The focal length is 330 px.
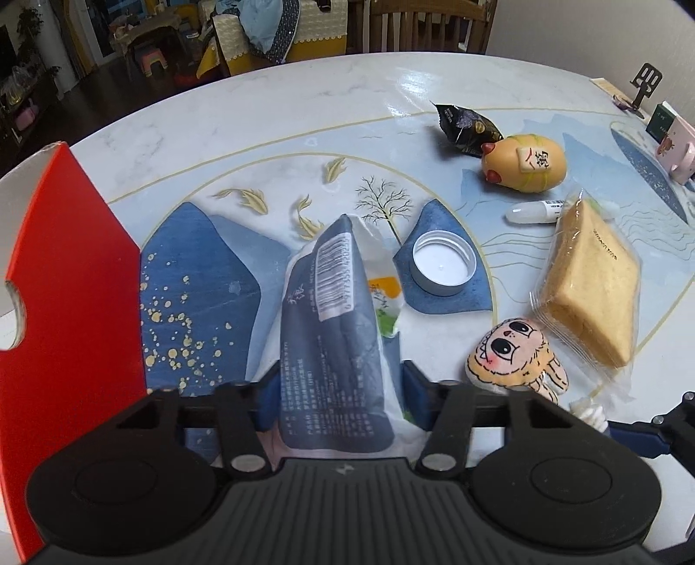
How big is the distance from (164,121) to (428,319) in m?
0.346

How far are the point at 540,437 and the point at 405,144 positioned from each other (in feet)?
0.838

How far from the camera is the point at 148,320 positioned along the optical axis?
17.9 cm

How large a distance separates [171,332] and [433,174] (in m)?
0.221

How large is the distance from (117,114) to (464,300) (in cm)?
264.0

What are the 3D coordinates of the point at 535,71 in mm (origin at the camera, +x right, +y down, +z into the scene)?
(336, -384, 402)

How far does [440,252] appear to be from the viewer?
197mm

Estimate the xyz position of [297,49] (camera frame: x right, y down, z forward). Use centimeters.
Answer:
(-24.4, -125.7, 135.0)

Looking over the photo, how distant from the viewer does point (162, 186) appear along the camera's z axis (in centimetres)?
23.8

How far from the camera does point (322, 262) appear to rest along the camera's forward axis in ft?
0.412

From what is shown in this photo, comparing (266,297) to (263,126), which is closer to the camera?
(266,297)

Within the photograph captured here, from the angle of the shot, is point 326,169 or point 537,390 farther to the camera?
point 326,169

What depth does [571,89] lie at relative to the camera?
1.274 ft

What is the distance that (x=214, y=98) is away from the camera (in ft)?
1.025

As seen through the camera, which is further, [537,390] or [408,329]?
[408,329]

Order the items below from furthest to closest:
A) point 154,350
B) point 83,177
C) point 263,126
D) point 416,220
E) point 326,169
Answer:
point 263,126, point 326,169, point 416,220, point 154,350, point 83,177

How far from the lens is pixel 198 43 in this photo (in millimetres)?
1664

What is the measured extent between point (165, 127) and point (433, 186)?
288 mm

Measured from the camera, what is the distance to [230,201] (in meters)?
0.226

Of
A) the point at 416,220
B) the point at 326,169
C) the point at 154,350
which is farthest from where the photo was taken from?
the point at 326,169

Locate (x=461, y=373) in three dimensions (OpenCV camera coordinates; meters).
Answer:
(0.064, 0.045, 0.166)

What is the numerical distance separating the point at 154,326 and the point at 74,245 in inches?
3.00

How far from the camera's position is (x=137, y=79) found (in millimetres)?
2023
